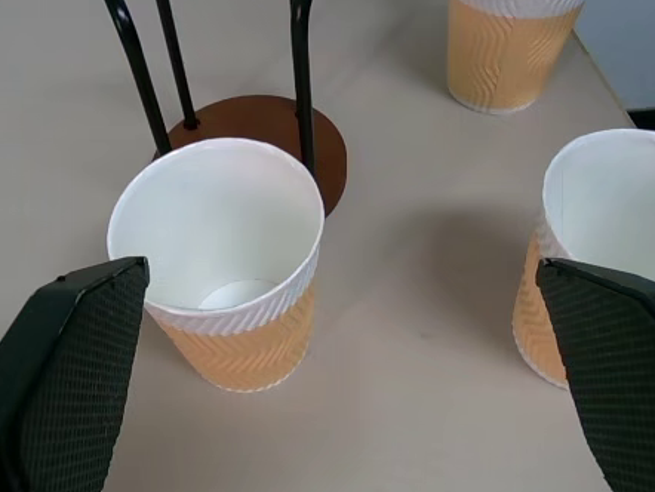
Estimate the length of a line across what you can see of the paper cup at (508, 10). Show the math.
True span ≈ 6.0 cm
Opposite edges: (449, 9), (576, 13)
Span in pixels = √((576 − 449)² + (13 − 9)²) = 127 px
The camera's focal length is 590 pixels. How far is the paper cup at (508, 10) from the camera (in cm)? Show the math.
Depth = focal length × true span / span in pixels = 590 × 6.0 / 127 = 27.9 cm
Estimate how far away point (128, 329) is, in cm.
9.5
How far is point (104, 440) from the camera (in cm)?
8.3
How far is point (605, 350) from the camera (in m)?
0.083
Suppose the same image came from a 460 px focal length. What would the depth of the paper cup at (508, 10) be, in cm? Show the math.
Depth = focal length × true span / span in pixels = 460 × 6.0 / 127 = 21.7 cm
